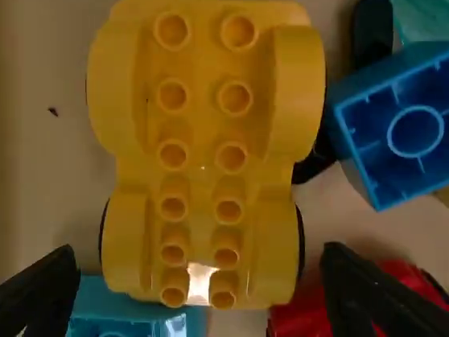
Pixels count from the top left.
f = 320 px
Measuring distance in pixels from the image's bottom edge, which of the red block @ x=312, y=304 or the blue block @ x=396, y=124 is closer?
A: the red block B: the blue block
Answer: A
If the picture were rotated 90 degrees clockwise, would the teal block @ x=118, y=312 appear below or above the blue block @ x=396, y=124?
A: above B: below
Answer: A
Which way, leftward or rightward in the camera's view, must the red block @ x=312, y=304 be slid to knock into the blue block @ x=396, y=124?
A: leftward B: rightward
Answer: B
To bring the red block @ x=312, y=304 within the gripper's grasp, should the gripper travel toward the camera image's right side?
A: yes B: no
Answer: A
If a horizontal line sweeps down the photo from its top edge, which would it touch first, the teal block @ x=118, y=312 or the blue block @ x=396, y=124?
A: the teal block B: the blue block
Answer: B
